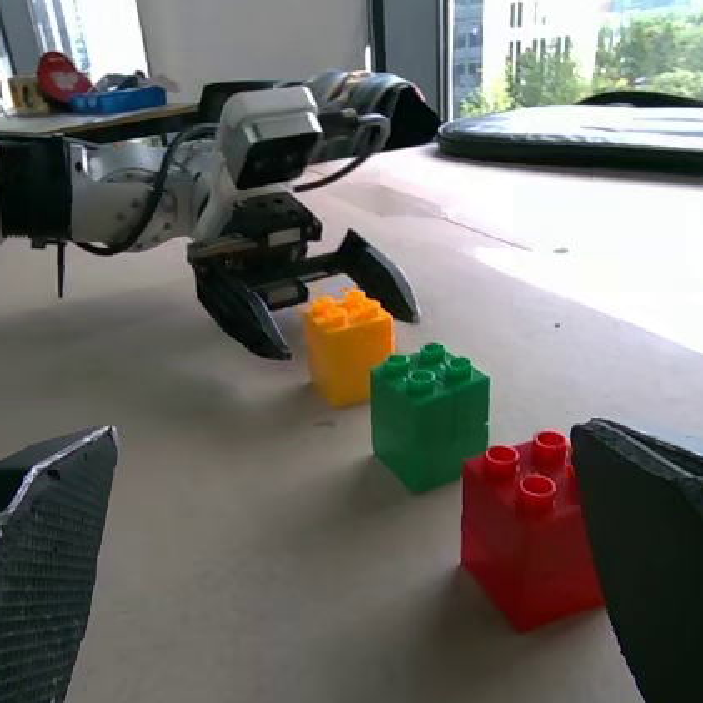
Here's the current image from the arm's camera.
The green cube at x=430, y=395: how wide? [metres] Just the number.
0.041
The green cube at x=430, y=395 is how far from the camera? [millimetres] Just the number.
215
